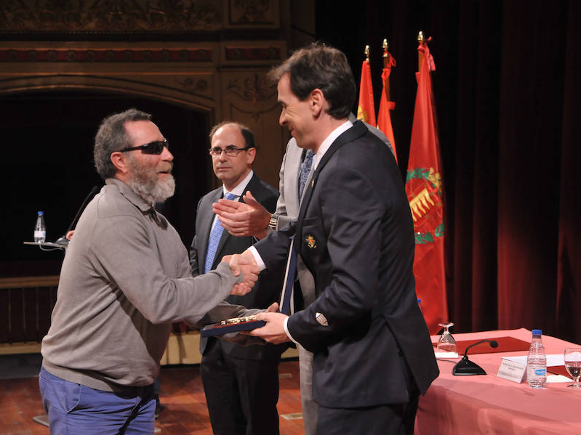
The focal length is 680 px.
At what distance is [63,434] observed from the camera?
197 cm

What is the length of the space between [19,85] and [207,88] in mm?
1743

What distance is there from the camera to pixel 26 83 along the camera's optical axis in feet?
20.7

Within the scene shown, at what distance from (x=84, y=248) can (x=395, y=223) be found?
2.99 ft

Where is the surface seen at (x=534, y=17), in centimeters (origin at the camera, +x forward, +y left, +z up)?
(409, -146, 120)

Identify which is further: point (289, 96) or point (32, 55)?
point (32, 55)

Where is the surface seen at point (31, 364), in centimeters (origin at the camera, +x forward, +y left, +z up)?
(669, 257, -146)

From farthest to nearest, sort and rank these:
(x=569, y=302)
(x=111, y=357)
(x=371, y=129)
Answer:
(x=569, y=302) → (x=371, y=129) → (x=111, y=357)

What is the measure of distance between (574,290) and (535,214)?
0.57m

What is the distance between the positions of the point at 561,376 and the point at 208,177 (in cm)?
482

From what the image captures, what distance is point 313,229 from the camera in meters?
1.73

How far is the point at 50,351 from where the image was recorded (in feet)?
6.63

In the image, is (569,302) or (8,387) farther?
(8,387)

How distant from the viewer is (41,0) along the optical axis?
6235 millimetres

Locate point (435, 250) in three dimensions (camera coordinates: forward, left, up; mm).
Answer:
(4396, -935, -216)

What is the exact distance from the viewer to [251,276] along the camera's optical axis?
223 cm

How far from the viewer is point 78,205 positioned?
807 cm

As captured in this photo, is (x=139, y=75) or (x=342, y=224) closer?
(x=342, y=224)

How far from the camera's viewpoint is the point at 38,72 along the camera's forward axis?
6301 millimetres

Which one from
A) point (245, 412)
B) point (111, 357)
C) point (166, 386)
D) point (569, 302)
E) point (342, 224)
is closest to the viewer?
point (342, 224)

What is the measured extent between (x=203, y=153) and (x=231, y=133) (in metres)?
4.46

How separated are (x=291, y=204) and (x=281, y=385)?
3213 mm

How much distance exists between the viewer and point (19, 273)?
7.48m
